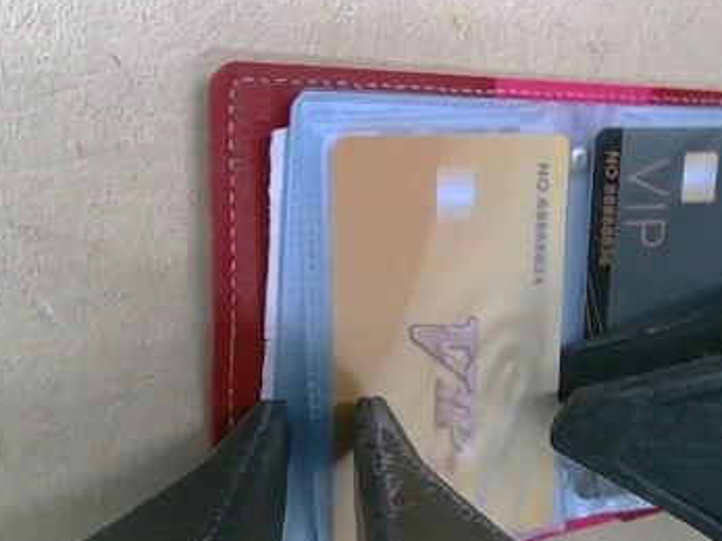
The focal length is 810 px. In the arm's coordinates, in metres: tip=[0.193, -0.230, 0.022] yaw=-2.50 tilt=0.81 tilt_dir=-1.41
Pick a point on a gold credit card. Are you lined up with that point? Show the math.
Gold credit card: pixel (448, 221)
Spot straight below the gripper: (318, 414)
Gap right in the image: about 0.026 m
Gap up in the image: about 0.034 m
Image right, in the arm's axes = (cos(yaw), sin(yaw)) = (cos(-2.50), sin(-2.50)) = (-0.801, -0.598)
Image up, in the arm's axes = (-sin(yaw), cos(yaw)) = (0.598, -0.801)
Move = gap right * image right + gap up * image up = 0.026 * (-0.801, -0.598) + 0.034 * (0.598, -0.801) = (0.000, -0.043) m
Goal = tip + move = (0.193, -0.230) + (0.000, -0.043) = (0.193, -0.273) m
Length of the move = sqrt(0.000^2 + (-0.043)^2) = 0.043 m
Lined up (within 0.02 m)? 0.043 >= 0.02, so no
